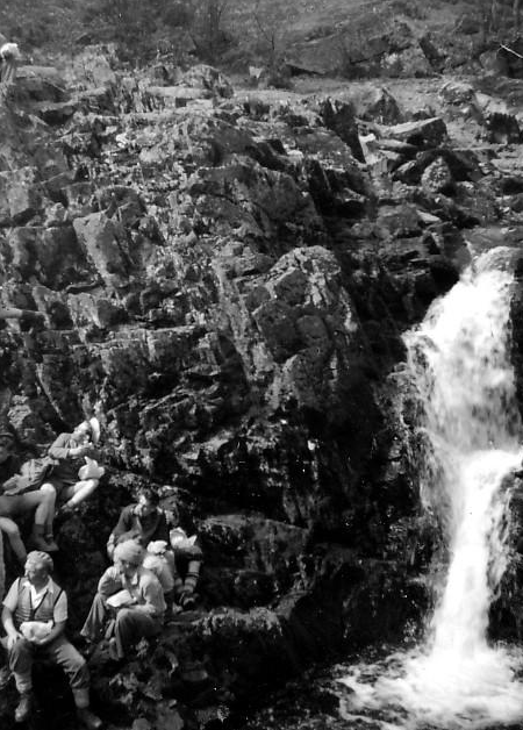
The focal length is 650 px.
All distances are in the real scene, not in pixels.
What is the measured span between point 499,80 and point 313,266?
1421 centimetres

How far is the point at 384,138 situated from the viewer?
15.7 m

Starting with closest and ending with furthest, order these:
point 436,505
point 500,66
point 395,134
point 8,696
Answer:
point 8,696, point 436,505, point 395,134, point 500,66

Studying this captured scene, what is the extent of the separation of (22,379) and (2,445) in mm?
1421

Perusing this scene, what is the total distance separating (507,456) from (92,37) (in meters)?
17.3

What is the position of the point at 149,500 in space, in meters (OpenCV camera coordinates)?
(-1.42, 1.71, 8.36)

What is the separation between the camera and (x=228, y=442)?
9063mm

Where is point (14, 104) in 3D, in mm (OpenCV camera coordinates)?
(-4603, -4863, 11995)

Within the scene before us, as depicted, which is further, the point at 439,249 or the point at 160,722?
the point at 439,249

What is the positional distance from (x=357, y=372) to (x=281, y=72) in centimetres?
1369

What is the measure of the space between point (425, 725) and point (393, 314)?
6.22 meters

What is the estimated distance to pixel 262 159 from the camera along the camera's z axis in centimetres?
1193

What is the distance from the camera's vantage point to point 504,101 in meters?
19.2

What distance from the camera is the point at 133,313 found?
9781 millimetres

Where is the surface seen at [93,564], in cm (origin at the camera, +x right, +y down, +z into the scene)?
(-200, 237, 790)

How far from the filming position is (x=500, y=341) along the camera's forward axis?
10361mm

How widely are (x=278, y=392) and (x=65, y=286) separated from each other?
12.1 feet

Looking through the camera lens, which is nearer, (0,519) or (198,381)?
(0,519)

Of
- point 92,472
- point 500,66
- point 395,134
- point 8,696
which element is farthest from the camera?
point 500,66

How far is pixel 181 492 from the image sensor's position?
28.8ft

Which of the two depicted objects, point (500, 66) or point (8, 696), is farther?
point (500, 66)

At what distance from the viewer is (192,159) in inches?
438

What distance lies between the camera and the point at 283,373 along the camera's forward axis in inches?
369
